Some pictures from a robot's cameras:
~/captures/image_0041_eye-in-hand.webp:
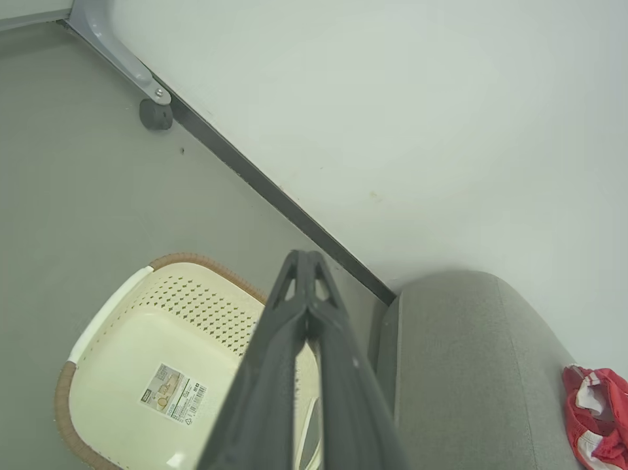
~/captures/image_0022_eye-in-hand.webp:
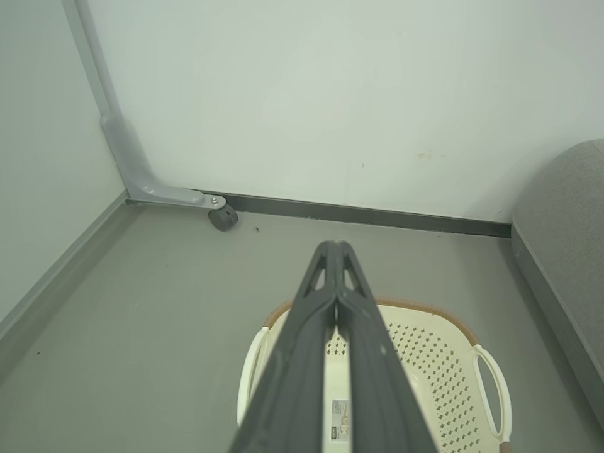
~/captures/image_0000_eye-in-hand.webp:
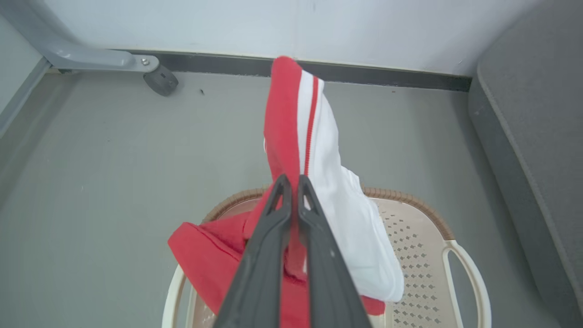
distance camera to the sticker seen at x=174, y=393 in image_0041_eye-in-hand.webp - 452 millimeters
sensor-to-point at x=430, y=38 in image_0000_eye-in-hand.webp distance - 452 millimeters
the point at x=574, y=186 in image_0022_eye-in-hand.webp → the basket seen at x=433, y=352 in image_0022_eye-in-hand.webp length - 404 millimeters
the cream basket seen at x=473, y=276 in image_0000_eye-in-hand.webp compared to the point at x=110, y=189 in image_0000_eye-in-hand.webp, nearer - the cream basket seen at x=473, y=276 in image_0000_eye-in-hand.webp
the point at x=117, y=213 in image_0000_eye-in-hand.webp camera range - 378 millimeters
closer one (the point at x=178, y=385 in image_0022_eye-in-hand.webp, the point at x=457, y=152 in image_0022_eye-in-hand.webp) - the point at x=178, y=385 in image_0022_eye-in-hand.webp
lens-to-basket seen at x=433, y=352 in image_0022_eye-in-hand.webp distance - 467 millimeters
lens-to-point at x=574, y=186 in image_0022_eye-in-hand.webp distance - 505 millimeters
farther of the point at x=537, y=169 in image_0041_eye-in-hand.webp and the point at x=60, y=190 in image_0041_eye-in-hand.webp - the point at x=537, y=169 in image_0041_eye-in-hand.webp
